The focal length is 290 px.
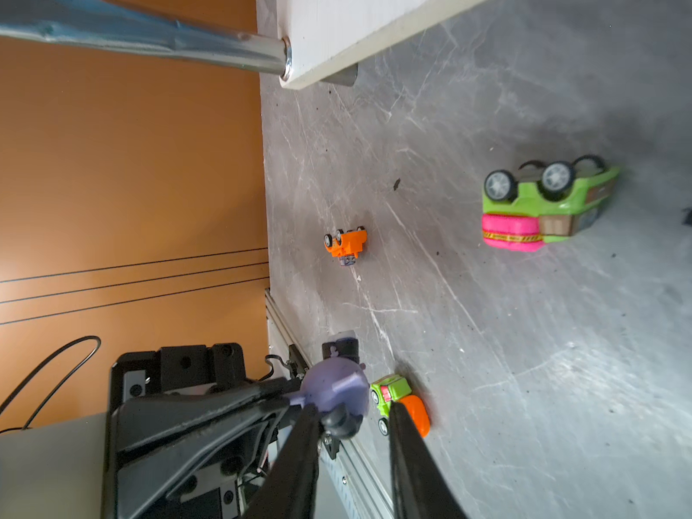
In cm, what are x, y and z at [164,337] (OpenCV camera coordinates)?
(-40.3, 16.3, 66.4)

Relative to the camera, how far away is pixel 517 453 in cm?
17.2

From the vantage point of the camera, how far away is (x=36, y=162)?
0.488 meters

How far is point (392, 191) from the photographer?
0.244 metres

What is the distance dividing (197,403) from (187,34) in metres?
0.227

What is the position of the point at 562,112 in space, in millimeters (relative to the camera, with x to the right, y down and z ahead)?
(98, -62, 127)

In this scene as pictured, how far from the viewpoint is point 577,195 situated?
104mm

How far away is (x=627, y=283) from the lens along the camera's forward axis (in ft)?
0.381

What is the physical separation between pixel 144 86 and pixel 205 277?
361 mm

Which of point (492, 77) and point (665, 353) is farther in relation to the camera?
point (492, 77)

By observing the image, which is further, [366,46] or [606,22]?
[366,46]

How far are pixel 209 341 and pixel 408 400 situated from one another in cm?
61.1

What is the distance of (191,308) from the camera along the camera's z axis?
67.4 cm

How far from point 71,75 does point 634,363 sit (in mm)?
741

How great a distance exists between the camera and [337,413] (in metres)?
0.131

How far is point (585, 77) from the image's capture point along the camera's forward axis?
4.66 inches
